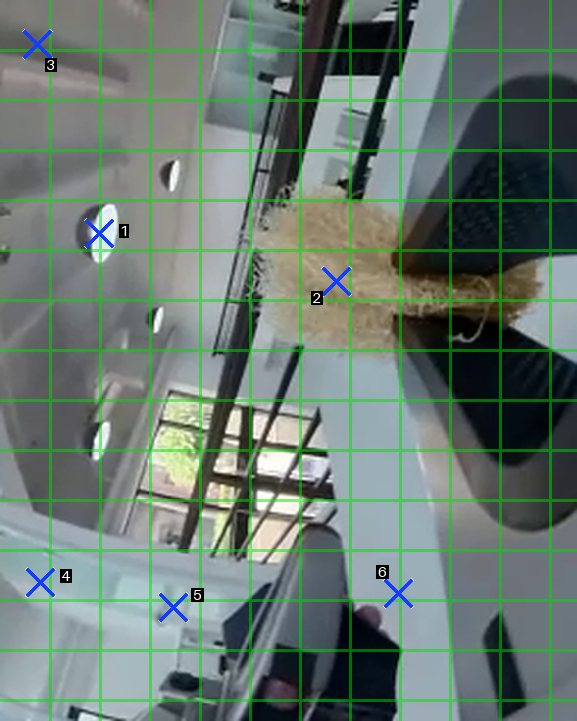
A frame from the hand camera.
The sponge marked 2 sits 0.4 feet from the camera.
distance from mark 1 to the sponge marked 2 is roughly 9.9 feet
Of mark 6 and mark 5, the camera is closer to mark 6.
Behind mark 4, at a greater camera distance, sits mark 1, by 2.2 feet.
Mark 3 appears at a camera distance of 7.1 feet.
